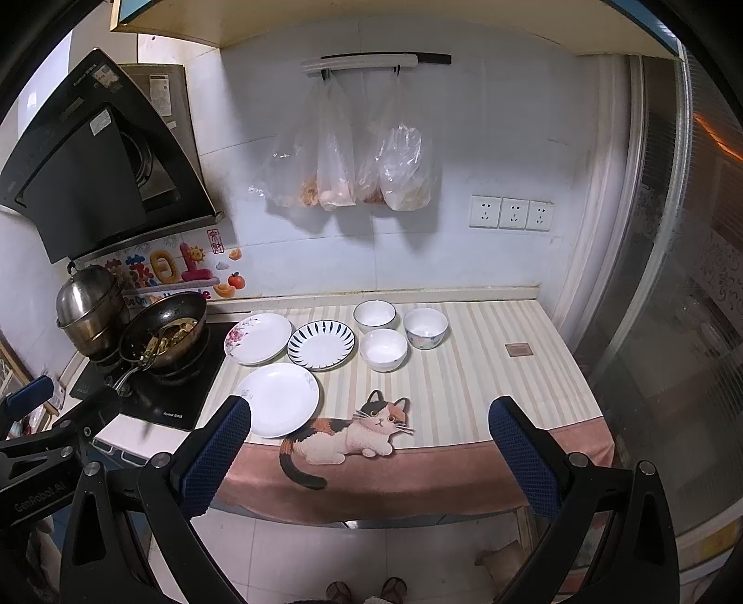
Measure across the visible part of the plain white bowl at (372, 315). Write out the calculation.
True size ≈ 11.0 cm
Edge pixels: (354, 319), (395, 310)
Size in the image = √((395 - 354)² + (319 - 310)²) = 42 px
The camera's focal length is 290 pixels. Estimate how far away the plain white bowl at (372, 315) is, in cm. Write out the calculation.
Depth = focal length × true size / size in the image = 290 × 11.0 / 42 = 76.0 cm
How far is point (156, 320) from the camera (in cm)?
70.7
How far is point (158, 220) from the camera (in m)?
0.588
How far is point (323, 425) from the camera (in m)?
0.564
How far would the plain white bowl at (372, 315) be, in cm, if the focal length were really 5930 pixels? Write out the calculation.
Depth = focal length × true size / size in the image = 5930 × 11.0 / 42 = 1553.1 cm
